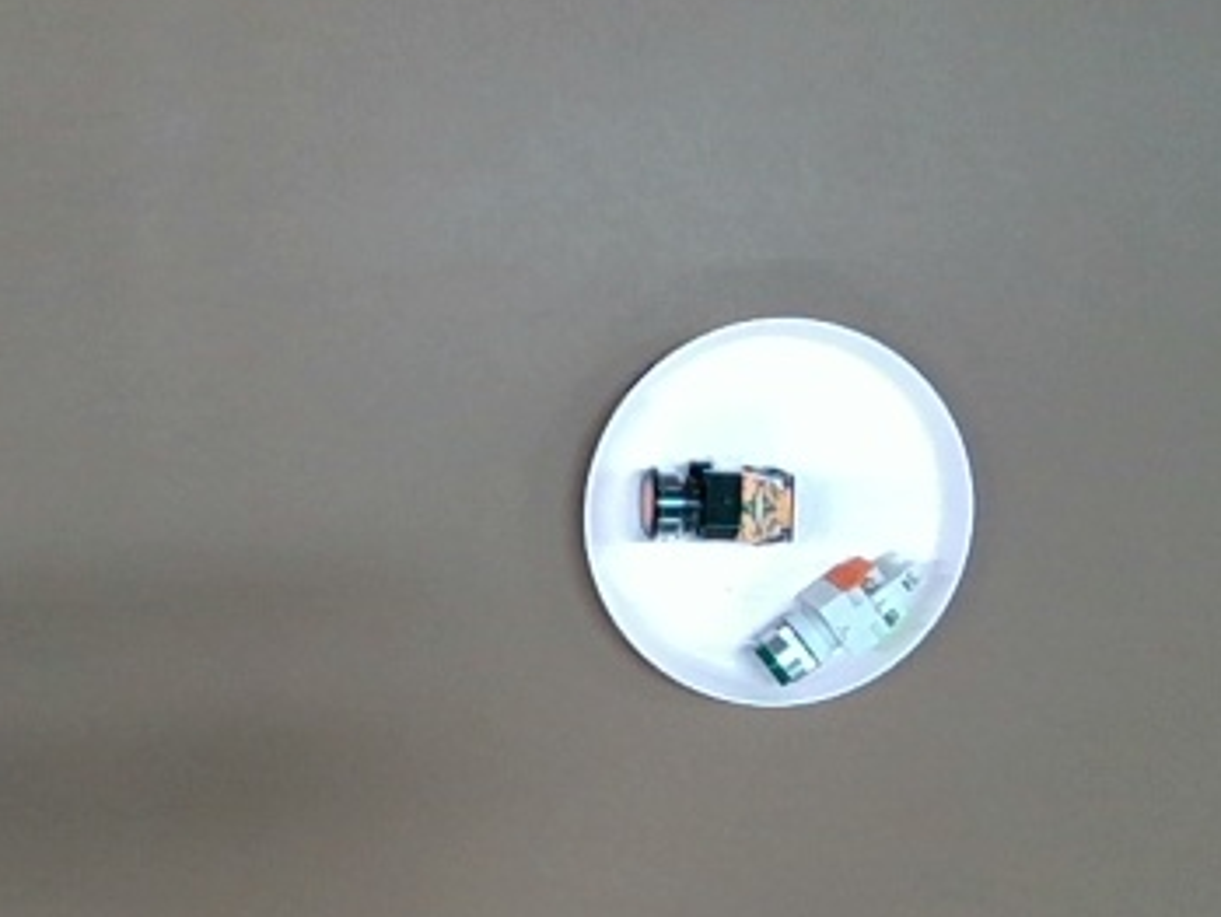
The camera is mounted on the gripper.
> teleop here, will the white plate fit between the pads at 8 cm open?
No
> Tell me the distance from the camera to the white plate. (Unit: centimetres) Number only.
64.3
